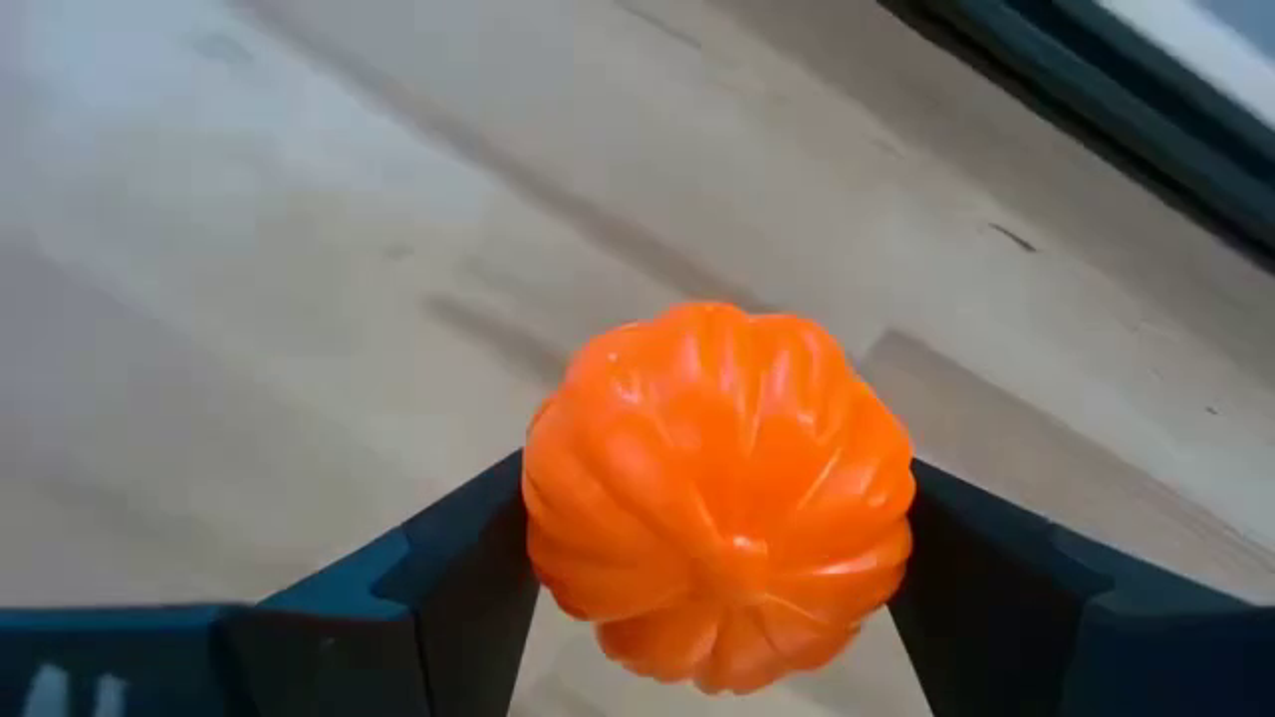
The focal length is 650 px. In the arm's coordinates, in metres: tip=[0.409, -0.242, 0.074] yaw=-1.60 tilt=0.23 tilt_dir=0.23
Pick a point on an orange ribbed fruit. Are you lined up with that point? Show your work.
Orange ribbed fruit: at (720, 488)
Where the gripper would land: (711, 473)
Offset right in the image ≈ 0.000 m
Offset up in the image ≈ 0.009 m (as if seen from straight overhead; perspective puts the point's pixel below the landing spot)
Image right, in the arm's axes = (cos(yaw), sin(yaw)) = (cos(-1.60), sin(-1.60)) = (-0.029, -1.000)
Image up, in the arm's axes = (-sin(yaw), cos(yaw)) = (1.000, -0.029)
Move = offset right × image right + offset up × image up = 0.000 × (-0.029, -1.000) + 0.009 × (1.000, -0.029) = (0.009, 0.000) m
New position = tip + move = (0.409, -0.242) + (0.009, 0.000) = (0.418, -0.242) m
Length of the move = √(0.009² + 0.000²) = 0.009 m
Lined up (within 0.02 m)? 0.009 < 0.02, so yes
